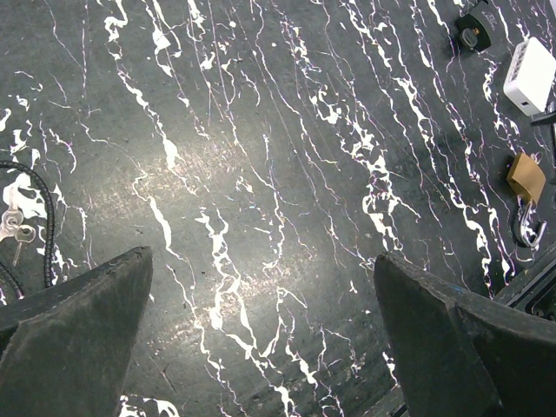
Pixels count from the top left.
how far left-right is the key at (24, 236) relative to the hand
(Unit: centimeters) 19.2 centimeters to the left
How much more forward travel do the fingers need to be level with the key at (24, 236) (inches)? around 3.7 inches
